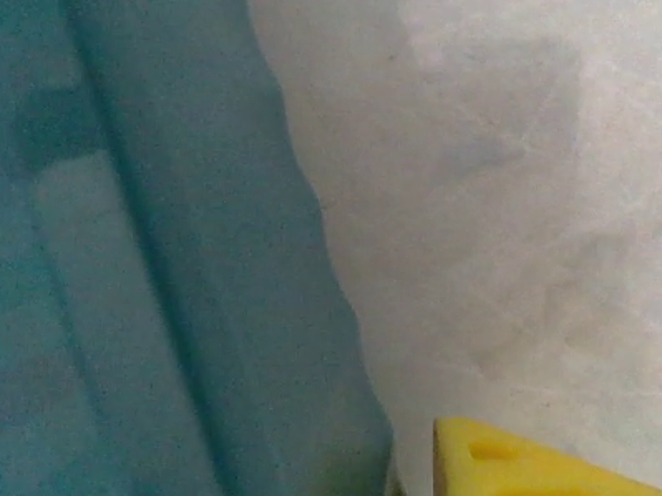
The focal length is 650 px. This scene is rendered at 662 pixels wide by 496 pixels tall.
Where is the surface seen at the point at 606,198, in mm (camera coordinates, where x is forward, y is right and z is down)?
(100, 44, -8)

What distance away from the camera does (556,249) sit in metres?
0.103

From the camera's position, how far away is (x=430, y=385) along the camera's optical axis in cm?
11.3

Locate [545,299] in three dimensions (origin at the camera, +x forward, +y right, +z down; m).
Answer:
(0.106, 0.035, 0.009)

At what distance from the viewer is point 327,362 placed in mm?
110

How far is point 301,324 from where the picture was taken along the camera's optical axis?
4.30 inches

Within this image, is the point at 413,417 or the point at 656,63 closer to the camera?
the point at 656,63

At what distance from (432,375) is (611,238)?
0.038 meters

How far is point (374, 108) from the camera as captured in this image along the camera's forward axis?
10.5 cm

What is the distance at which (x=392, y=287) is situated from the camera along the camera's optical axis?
11.1 centimetres

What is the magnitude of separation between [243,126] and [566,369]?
0.220ft

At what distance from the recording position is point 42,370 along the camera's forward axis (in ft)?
0.438

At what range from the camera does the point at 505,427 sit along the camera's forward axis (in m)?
0.112

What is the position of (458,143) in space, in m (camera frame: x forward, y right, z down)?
(0.103, 0.021, -0.017)

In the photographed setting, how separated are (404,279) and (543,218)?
0.083 feet

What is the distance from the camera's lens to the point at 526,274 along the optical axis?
105mm

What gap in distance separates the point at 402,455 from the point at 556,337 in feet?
0.113

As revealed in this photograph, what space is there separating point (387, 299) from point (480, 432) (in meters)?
0.033
